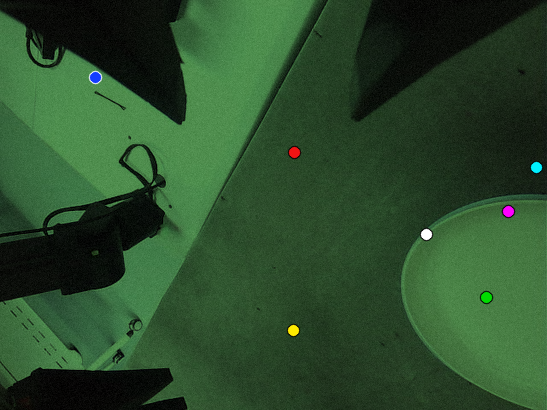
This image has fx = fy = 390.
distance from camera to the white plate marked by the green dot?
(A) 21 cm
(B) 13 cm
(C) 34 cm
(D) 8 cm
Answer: (C) 34 cm
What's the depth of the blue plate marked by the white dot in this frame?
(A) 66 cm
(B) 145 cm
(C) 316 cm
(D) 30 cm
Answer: (D) 30 cm
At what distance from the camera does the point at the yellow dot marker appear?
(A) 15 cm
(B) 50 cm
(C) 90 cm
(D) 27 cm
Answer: (B) 50 cm
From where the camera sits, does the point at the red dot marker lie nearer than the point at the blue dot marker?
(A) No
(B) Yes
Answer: (B) Yes
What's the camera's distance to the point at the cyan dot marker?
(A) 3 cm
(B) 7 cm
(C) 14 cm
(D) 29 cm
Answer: (D) 29 cm
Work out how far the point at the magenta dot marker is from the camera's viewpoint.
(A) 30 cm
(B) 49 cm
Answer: (A) 30 cm
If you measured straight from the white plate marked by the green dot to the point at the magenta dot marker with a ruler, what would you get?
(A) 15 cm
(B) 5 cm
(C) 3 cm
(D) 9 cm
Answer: (D) 9 cm
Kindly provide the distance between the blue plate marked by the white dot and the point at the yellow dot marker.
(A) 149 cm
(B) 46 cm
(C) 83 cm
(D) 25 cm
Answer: (D) 25 cm
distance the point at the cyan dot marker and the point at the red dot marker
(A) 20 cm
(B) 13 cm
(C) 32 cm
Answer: (A) 20 cm
